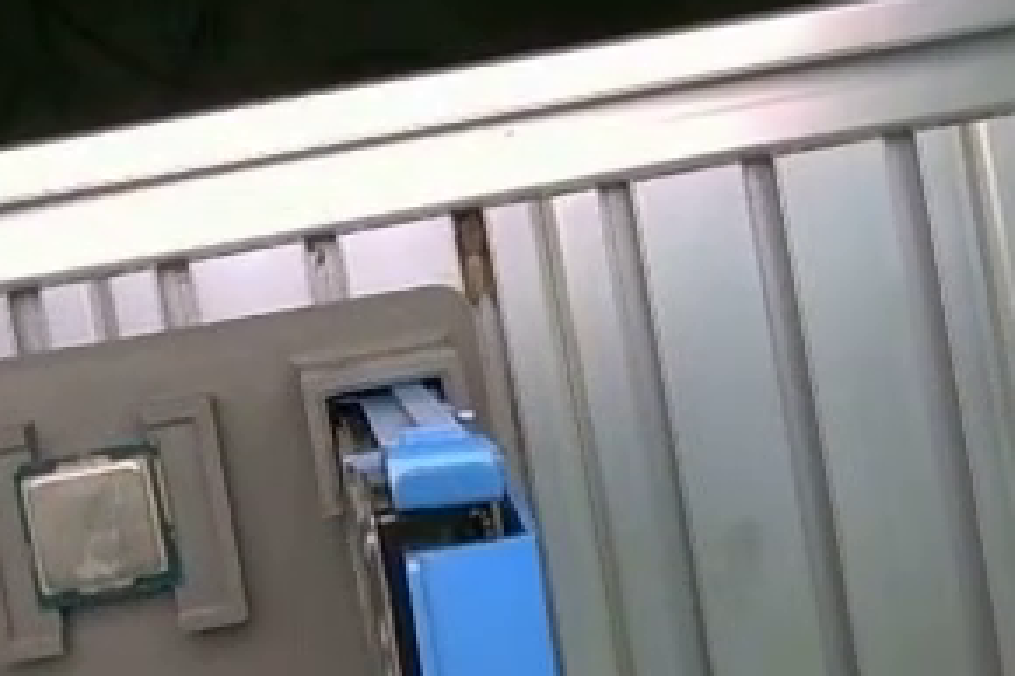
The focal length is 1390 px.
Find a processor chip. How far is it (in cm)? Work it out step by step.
Location: (96, 516)
Endpoints: (84, 460), (110, 598)
Size in pixels = √((110 − 84)² + (598 − 460)²) = 140 px
Actual size ≈ 3.5 cm
Distance from the camera = focal length × actual size / size in pixels = 1390 × 3.5 / 140 = 34.8 cm
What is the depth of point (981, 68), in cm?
37.5
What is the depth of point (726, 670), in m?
0.375
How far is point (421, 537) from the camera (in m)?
0.214
